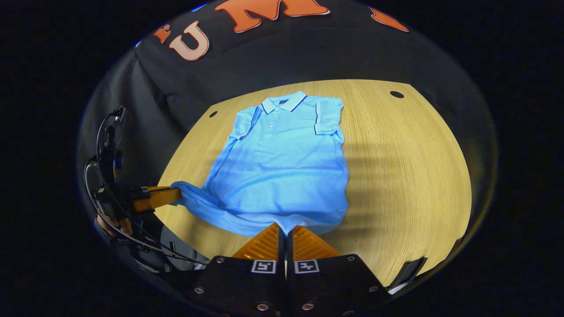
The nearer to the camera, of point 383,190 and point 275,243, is point 275,243.
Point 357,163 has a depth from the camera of 237 mm.
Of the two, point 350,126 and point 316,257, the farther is point 350,126.
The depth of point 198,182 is 343 mm.
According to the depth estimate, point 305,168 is 256 mm from the camera.
